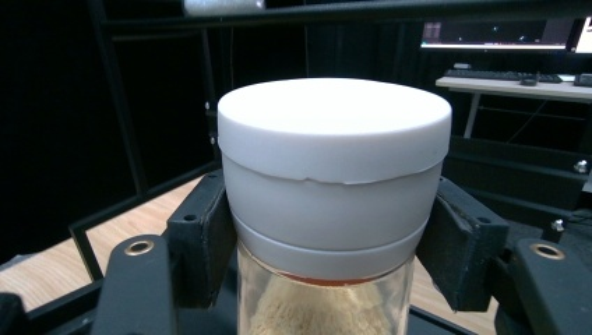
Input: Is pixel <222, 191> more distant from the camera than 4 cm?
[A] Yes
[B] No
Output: A
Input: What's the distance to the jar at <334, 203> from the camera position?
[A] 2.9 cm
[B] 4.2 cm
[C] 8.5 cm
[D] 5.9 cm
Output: D
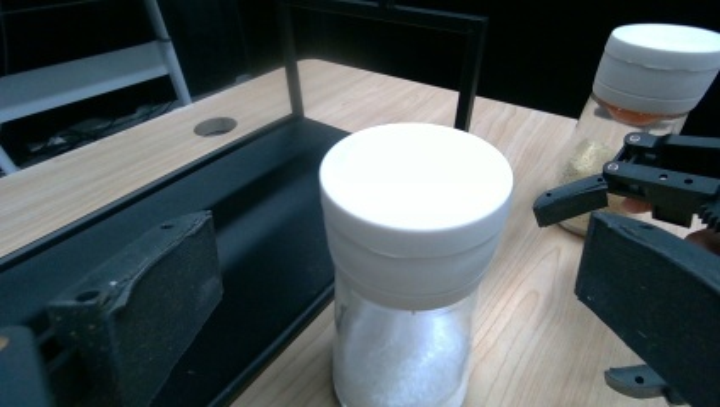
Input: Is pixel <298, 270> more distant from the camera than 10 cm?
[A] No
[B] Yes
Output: B
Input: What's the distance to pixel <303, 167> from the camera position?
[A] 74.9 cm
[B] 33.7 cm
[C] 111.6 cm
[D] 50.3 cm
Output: B
